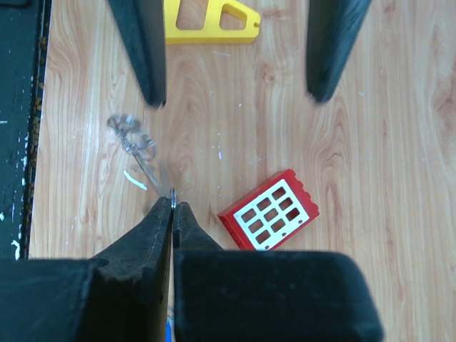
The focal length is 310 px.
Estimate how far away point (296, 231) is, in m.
0.343
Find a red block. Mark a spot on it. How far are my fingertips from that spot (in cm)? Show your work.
Where the fingertips would meet: pixel (173, 206), depth: about 14.9 cm
Red block: pixel (273, 211), depth: about 34.2 cm
Ahead = object depth - fingertip depth = 34.2 - 14.9 = 19.3 cm
Right of the fingertips: about 10.5 cm
Down from the fingertips: about 3.0 cm
Total distance = sqrt(ahead^2 + right^2 + down^2) = sqrt(19.3^2 + 10.5^2 + 3.0^2) = 22.2 cm
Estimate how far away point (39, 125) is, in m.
0.350
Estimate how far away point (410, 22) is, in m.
0.443
